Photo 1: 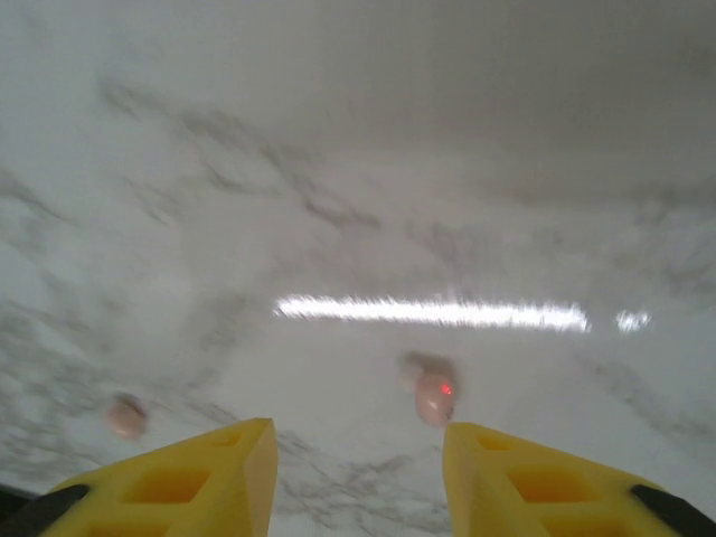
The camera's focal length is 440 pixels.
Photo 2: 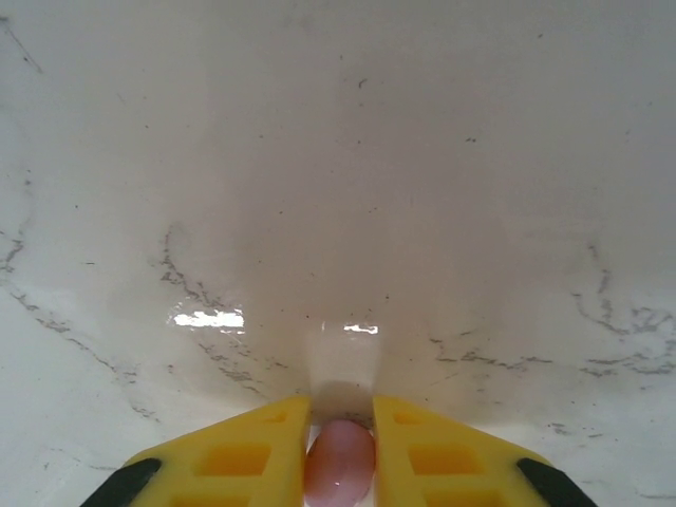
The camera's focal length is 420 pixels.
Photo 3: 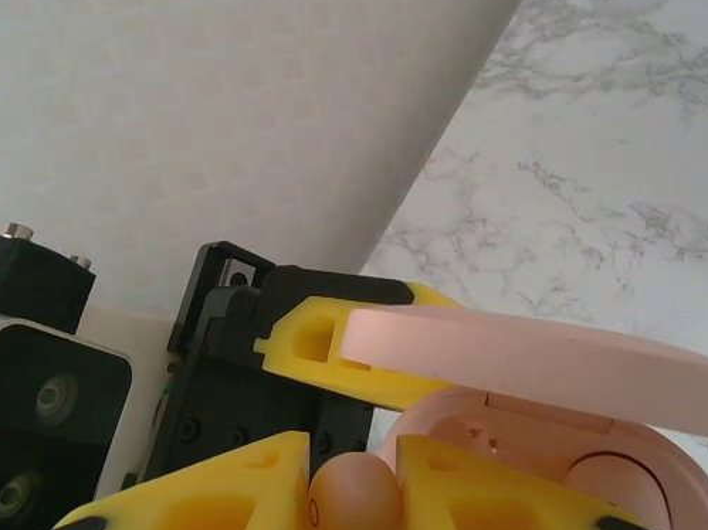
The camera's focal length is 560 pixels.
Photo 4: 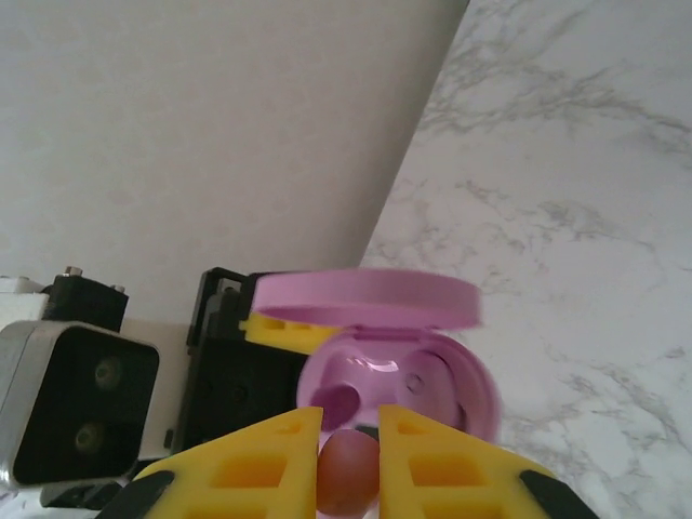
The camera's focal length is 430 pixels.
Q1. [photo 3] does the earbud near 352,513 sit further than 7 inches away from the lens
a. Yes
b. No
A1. b

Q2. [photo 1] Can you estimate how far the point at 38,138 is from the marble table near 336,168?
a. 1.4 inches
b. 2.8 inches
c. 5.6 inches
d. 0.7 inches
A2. c

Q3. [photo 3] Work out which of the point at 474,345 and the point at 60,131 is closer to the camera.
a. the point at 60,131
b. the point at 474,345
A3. b

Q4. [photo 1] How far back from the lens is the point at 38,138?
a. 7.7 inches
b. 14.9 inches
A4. a

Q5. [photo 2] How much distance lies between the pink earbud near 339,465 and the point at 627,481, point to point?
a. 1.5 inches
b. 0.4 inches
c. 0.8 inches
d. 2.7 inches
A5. d

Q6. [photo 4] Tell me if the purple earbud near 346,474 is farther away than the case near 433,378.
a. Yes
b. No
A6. b

